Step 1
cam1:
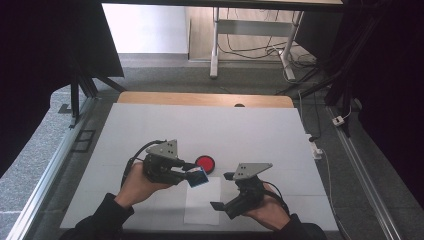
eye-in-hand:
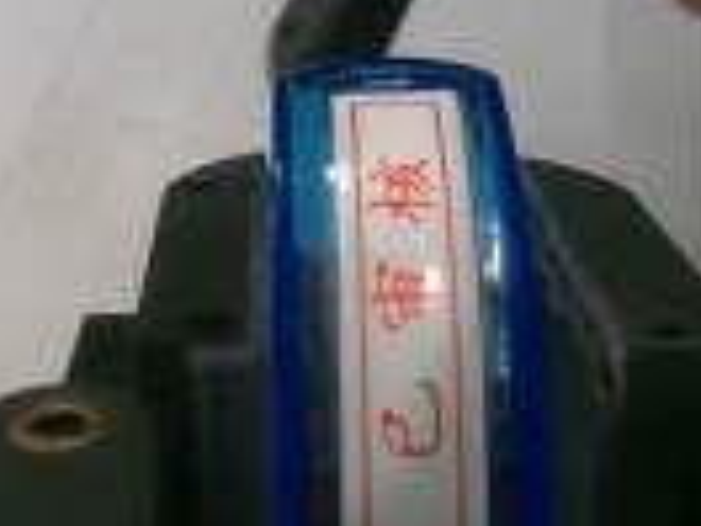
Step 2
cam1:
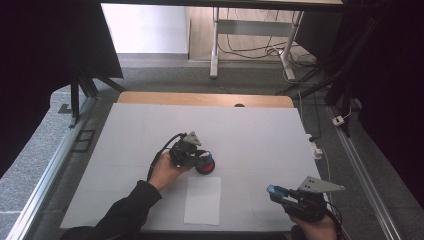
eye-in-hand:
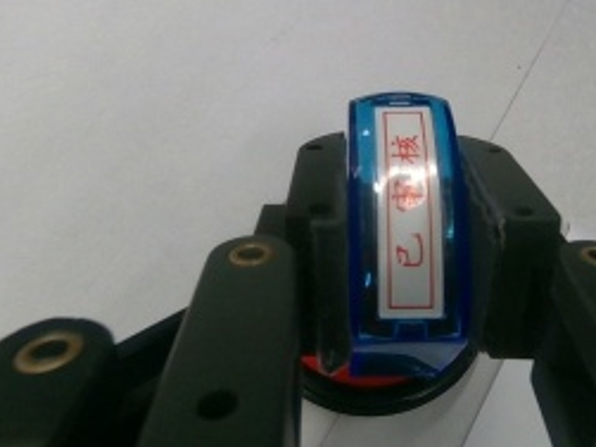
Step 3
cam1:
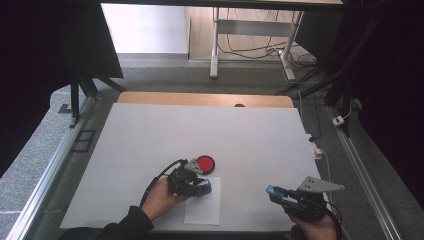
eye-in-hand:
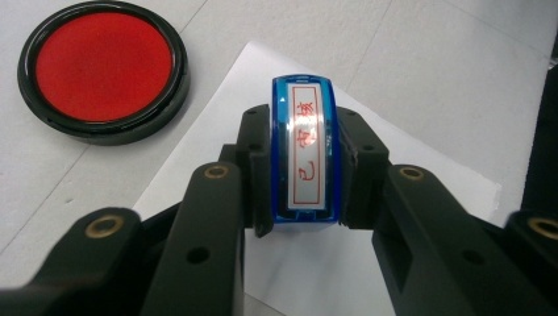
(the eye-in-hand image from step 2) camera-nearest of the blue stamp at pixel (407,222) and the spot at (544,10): the blue stamp at pixel (407,222)
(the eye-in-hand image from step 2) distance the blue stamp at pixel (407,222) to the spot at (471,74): 11cm
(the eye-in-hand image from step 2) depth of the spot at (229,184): 17cm
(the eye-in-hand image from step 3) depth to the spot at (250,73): 15cm
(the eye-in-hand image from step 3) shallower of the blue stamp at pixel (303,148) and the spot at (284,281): the blue stamp at pixel (303,148)
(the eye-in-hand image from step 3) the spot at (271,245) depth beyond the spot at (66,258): 8cm
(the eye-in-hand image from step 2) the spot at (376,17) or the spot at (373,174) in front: the spot at (373,174)
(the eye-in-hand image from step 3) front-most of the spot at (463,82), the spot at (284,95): the spot at (284,95)
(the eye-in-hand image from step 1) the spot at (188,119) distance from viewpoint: 34cm
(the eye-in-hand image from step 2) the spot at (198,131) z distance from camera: 18cm
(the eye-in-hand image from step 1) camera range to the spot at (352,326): 10cm
